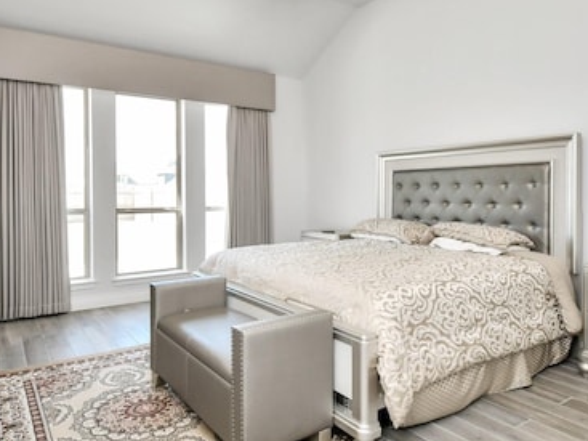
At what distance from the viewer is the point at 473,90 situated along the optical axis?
147 inches

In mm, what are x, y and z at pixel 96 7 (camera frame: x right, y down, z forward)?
(-1679, -1830, 4046)

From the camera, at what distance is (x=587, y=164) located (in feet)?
9.95

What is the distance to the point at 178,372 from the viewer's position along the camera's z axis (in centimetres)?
242

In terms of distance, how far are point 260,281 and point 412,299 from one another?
966mm

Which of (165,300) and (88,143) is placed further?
(88,143)

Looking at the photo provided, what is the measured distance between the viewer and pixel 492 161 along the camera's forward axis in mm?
3525

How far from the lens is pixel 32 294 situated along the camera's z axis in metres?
4.23

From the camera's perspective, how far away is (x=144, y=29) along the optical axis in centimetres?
440

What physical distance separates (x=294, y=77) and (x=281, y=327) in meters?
4.31

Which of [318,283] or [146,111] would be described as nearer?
[318,283]

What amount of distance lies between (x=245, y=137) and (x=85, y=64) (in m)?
1.75

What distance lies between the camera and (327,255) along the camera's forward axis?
3036 millimetres

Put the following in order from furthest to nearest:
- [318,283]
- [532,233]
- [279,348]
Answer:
[532,233], [318,283], [279,348]

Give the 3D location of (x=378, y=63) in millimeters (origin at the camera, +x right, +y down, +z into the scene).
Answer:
(855, -1574, 4629)

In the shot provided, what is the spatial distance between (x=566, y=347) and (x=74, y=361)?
314 centimetres

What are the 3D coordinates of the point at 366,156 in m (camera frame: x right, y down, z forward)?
(0.75, -0.67, 4.82)

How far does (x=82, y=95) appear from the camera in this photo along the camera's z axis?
4.53m

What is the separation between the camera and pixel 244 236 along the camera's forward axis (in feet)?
17.5

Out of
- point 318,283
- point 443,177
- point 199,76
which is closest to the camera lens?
point 318,283

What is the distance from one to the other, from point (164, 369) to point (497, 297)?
1808mm

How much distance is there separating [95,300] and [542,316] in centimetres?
382

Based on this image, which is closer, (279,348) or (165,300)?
(279,348)
